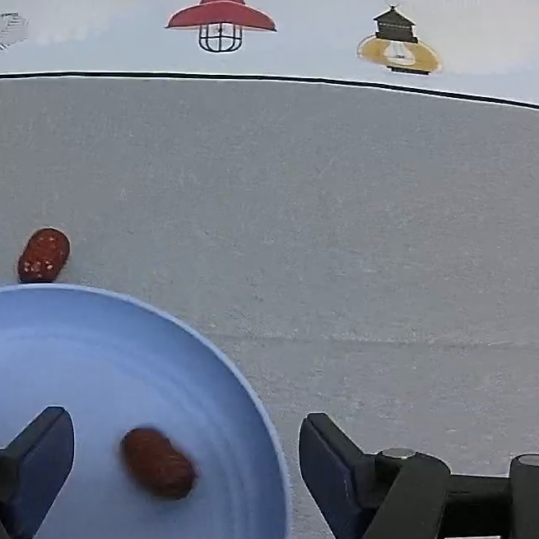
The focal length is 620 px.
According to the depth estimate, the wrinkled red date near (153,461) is 0.223 meters from the camera.
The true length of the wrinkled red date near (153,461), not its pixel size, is 0.034 meters.
